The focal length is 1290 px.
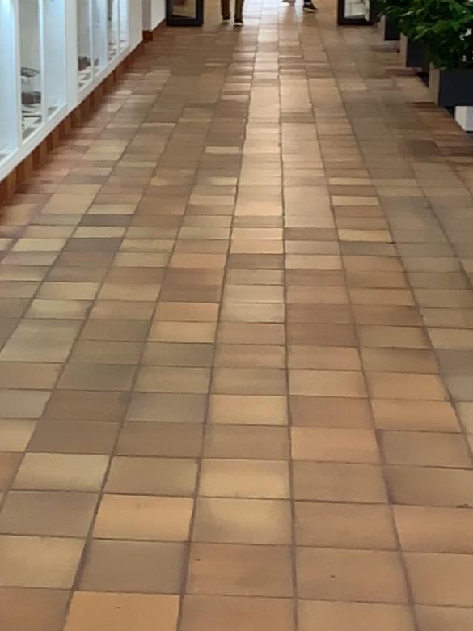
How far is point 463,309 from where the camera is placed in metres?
4.99

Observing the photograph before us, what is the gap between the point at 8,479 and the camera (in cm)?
353

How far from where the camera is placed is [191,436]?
3.83 meters

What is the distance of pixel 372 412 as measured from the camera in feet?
13.2

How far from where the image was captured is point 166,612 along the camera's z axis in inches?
114

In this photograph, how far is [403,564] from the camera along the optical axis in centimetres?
311
